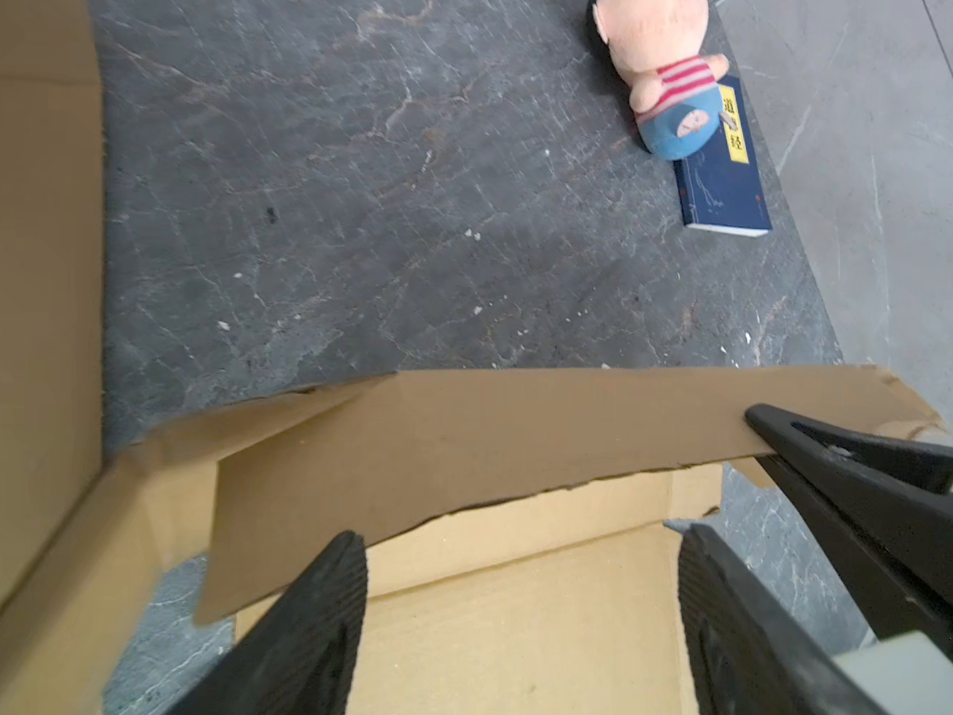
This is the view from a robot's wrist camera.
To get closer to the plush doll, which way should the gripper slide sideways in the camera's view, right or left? right
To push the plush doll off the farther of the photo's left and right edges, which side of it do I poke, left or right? right
